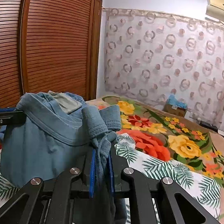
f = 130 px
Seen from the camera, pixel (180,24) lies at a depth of one hundred thirty centimetres.
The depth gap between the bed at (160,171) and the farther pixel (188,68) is one hundred seventeen centimetres.
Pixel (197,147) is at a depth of eighty-one centimetres.
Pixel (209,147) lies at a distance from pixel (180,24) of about one hundred fifty-eight centimetres.
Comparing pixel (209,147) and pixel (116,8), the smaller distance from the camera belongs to pixel (209,147).
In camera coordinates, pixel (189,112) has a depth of one hundred sixty-five centimetres.
